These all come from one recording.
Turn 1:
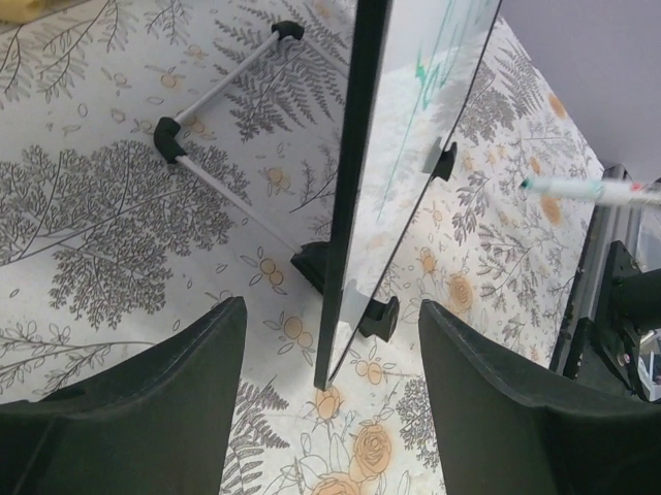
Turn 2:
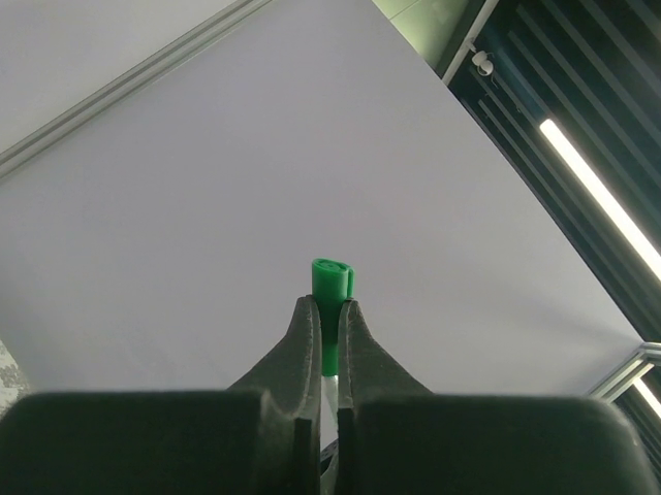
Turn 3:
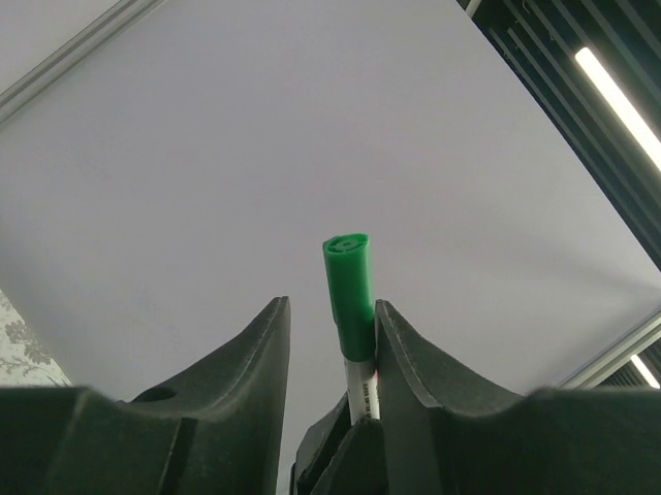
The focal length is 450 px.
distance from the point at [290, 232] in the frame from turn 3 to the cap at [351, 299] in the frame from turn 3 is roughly 28 in
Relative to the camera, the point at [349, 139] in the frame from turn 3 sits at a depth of 32 in.
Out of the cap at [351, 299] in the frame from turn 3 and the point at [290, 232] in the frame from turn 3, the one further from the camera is the point at [290, 232] in the frame from turn 3.
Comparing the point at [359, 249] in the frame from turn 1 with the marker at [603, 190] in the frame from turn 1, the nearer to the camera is the point at [359, 249] in the frame from turn 1.
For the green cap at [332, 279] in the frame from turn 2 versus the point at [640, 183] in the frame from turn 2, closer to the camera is the green cap at [332, 279] in the frame from turn 2.
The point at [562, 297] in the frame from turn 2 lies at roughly 34 in from the camera.
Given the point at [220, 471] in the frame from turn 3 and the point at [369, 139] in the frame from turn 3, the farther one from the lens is the point at [369, 139] in the frame from turn 3.
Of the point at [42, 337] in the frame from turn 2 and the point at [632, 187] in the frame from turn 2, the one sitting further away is the point at [632, 187] in the frame from turn 2.
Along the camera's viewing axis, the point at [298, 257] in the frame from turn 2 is 34 in out.
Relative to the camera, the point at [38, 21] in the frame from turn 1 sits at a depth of 9 in.
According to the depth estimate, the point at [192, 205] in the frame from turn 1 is 9 in from the camera.
